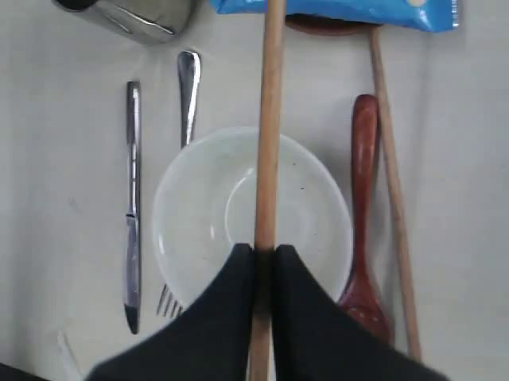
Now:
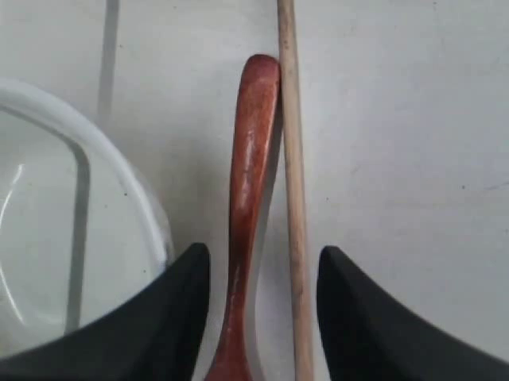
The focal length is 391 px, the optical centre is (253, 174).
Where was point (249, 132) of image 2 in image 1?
[360, 140]
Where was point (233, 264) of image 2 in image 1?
[356, 219]
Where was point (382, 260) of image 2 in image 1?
[452, 213]
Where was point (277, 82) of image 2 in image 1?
[375, 110]
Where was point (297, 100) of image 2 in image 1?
[389, 119]
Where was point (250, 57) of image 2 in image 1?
[357, 96]
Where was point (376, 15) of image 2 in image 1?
[436, 65]
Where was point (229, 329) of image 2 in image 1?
[356, 259]
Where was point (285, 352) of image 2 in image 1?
[392, 274]
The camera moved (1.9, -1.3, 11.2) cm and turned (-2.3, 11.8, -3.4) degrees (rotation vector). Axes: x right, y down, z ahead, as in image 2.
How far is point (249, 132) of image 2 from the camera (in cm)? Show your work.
Match in image 1: (360, 140)
Lens distortion: small
Corrected for the turn = (360, 140) rotated by (2.3, -11.8, 3.4) degrees = (279, 129)
Shift in x = 279 − 249 = 30 px
Pixels from centre = 279 − 253 = 26 px
Depth = (focal length × move right − pixels from centre × move ahead) ÷ shift = (391 × 1.9 − 26 × 11.2) ÷ 30 = (742.9 − 291.2) ÷ 30 = 451.7 ÷ 30 = 15.1 cm
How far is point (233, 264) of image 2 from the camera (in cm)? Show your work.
Match in image 1: (356, 219)
Lens distortion: small
Corrected for the turn = (356, 219) rotated by (2.3, -11.8, 3.4) degrees = (271, 205)
Shift in y = 205 − 264 = -59 px
Pixels from centre = 205 − 174 = 31 px
Depth = (focal length × move down − pixels from centre × move ahead) ÷ shift = (391 × (-1.3) − 31 × 11.2) ÷ (-59) = (-508.3 − 347.2) ÷ (-59) = -855.5 ÷ (-59) = 14.5 cm
